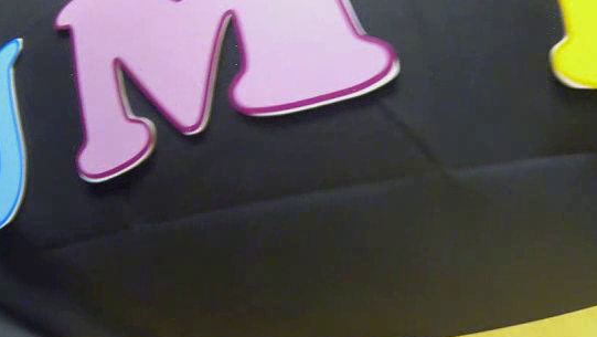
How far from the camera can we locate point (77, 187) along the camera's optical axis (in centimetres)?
38.9

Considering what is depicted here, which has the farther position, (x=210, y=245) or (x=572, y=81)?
(x=210, y=245)

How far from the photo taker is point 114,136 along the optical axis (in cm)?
35.9

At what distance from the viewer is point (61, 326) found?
1.639 ft

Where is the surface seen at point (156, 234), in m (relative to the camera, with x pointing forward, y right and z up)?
(0.388, -0.169, -0.080)

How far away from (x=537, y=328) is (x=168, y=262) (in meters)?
0.460

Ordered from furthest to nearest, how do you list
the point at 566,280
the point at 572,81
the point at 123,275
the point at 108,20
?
the point at 123,275, the point at 108,20, the point at 566,280, the point at 572,81

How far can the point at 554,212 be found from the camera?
0.298 metres

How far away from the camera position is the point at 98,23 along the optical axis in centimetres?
34.2

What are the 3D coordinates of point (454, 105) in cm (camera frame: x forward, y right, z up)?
(30.5, 14.0, 7.3)

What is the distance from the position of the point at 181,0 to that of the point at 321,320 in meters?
0.442

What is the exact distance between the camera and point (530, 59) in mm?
281

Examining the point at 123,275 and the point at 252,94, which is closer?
the point at 252,94

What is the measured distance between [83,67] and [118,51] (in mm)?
56

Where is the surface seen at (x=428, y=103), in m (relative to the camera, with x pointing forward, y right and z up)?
(0.310, 0.117, 0.073)

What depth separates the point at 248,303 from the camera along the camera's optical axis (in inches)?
15.48

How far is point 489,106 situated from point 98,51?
16.47 inches

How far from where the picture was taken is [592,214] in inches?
11.27

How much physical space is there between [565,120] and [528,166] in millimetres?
71

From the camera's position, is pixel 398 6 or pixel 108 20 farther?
pixel 108 20

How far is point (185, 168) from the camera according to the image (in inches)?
14.15

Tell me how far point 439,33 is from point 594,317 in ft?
1.324

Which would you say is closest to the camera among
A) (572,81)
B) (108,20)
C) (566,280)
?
(572,81)
